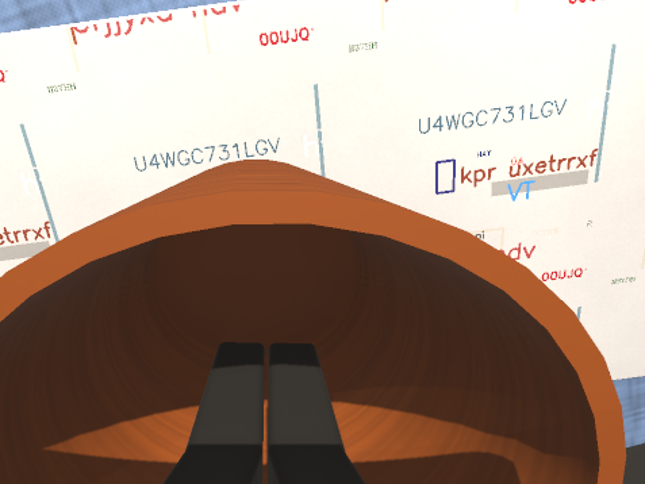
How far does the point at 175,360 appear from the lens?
0.382ft

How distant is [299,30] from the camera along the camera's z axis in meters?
0.108

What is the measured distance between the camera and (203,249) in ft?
0.390

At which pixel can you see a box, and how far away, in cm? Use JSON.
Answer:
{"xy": [349, 91], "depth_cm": 11.4}

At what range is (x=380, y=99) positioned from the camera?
116 mm

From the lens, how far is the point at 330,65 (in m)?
0.112

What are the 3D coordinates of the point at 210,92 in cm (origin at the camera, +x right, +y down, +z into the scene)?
(-2.7, -3.5, 10.9)

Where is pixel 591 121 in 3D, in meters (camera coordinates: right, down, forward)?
(0.066, -0.030, 0.127)

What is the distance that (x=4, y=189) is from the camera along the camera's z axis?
109 mm

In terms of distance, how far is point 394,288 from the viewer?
4.15 inches

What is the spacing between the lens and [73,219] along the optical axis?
11.5 cm

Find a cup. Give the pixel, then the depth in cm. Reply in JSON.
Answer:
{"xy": [134, 352], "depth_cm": 10.3}

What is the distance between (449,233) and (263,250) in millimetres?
82
